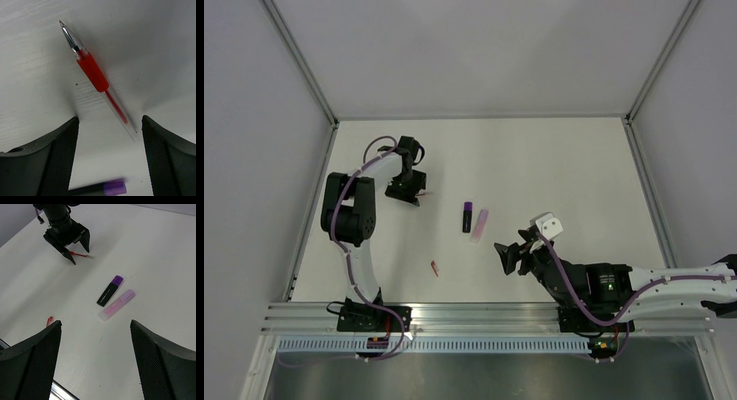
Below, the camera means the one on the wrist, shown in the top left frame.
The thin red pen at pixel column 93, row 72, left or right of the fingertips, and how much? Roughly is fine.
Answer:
left: 1 centimetre
